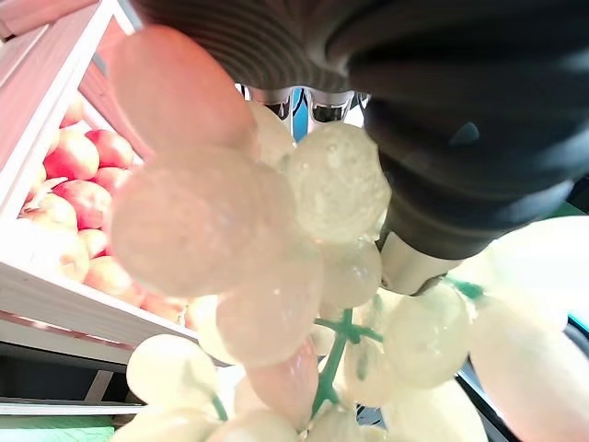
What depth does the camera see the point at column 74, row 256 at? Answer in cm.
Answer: The depth is 24.0 cm.
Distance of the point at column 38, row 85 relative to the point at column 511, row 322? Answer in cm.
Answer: I get 36.2 cm.
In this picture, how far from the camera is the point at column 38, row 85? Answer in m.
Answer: Estimated at 0.246 m.
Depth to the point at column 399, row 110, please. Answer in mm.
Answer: I'd estimate 54 mm.
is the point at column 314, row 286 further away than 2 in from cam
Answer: yes
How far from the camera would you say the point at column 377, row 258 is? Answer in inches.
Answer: Maybe 3.2 in.
